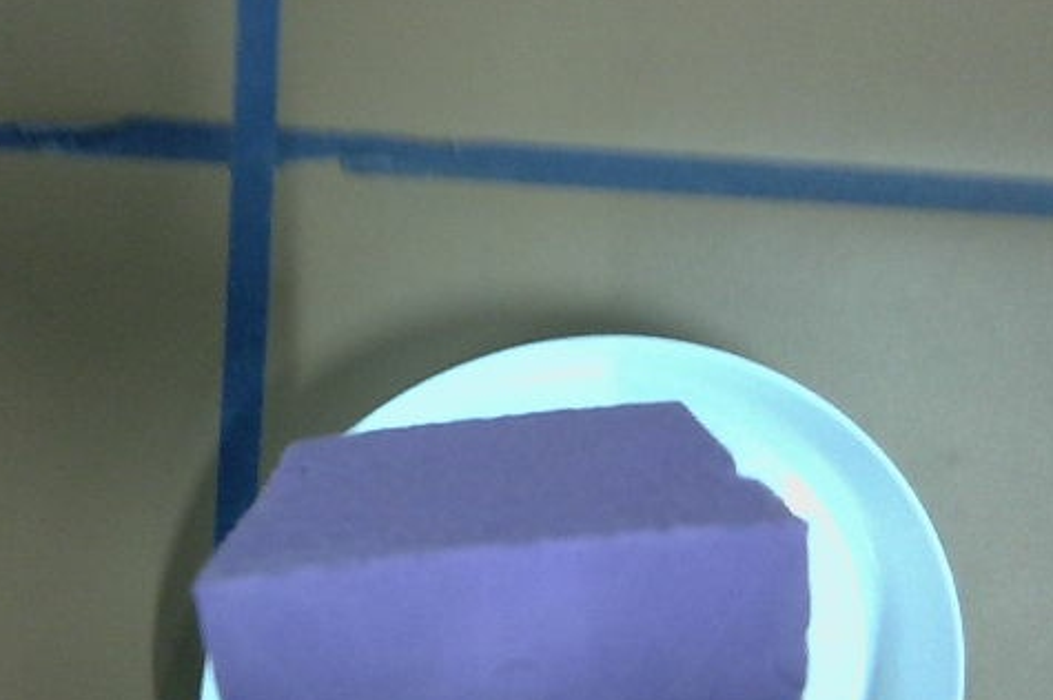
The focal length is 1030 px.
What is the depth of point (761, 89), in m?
0.278
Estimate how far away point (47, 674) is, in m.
0.277
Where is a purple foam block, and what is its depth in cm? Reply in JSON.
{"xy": [510, 625], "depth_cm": 11.0}
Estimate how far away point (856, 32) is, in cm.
28.0
